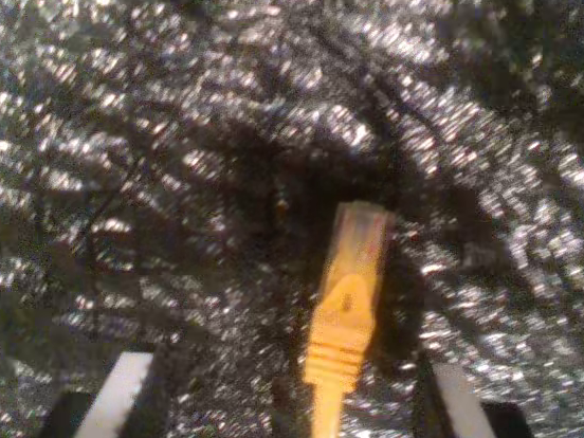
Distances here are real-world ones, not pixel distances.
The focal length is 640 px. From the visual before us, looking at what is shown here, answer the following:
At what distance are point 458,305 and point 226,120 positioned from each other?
0.069 meters

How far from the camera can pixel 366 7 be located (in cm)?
12.4

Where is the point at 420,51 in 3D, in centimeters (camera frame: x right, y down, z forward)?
(2.6, -3.3, 12.9)

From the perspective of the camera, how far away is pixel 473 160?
0.138m

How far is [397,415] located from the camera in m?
0.157

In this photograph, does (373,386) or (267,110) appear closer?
(267,110)

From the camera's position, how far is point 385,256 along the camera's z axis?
142 millimetres

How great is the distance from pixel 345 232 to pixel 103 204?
1.95 inches

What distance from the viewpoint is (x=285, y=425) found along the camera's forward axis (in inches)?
6.02

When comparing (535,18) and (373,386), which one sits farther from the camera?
(373,386)

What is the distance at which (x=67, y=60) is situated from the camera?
0.120m

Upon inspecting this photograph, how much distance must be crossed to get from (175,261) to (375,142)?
0.159ft

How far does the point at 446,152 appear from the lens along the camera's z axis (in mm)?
137

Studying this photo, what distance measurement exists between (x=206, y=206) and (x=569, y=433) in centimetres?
11.3

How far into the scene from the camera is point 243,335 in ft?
0.470

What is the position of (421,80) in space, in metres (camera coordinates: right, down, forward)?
(0.026, -0.028, 0.131)

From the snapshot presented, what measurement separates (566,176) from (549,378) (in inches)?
2.06

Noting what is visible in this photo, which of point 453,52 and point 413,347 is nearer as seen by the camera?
point 453,52

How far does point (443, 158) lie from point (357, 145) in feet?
0.064

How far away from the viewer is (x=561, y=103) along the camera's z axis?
13.8 centimetres

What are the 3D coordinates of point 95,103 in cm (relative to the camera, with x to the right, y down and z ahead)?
(-3.7, -2.2, 12.3)
